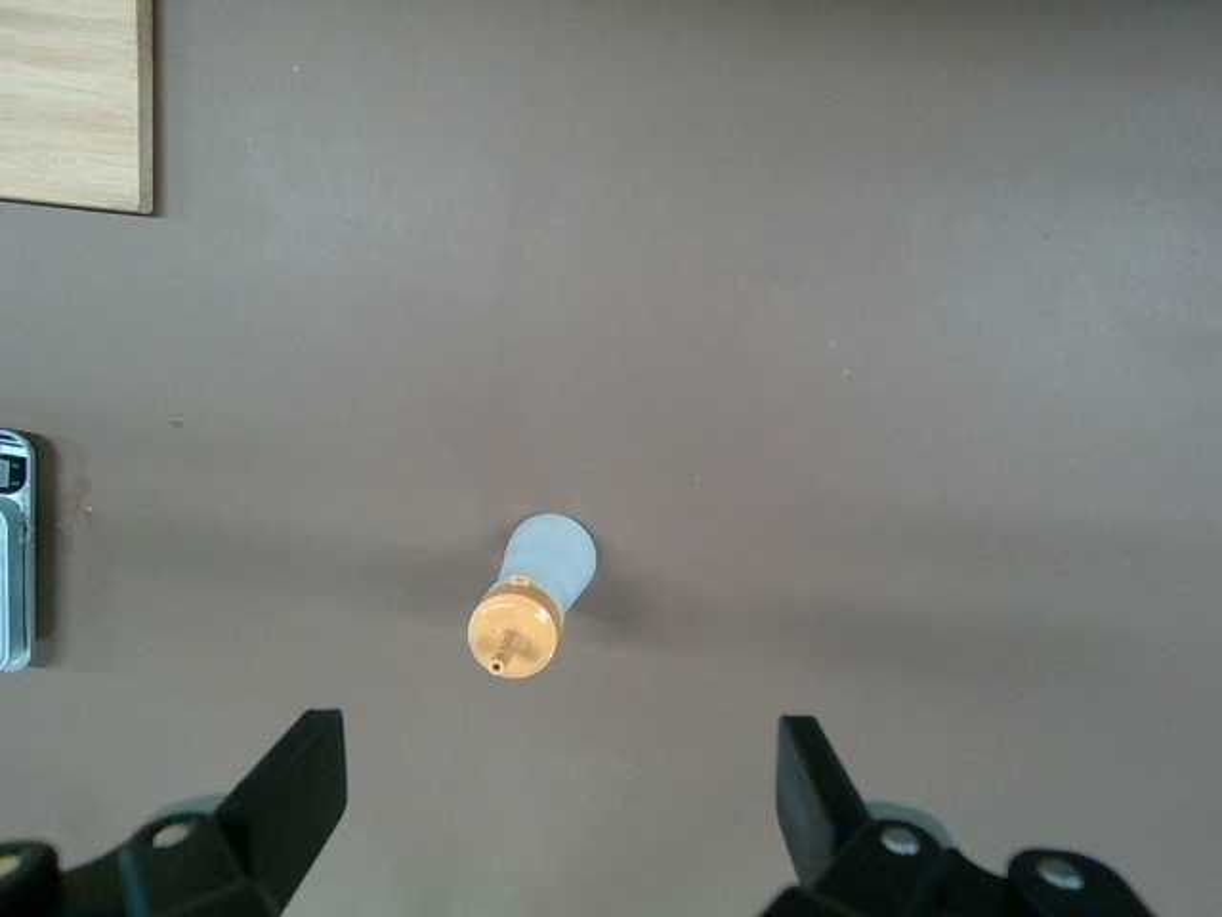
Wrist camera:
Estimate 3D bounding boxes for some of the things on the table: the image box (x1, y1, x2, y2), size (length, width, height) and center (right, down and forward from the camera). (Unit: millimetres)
blue bottle: [468, 514, 598, 678]; [61, 59, 176]; [-50, 82, 498] mm

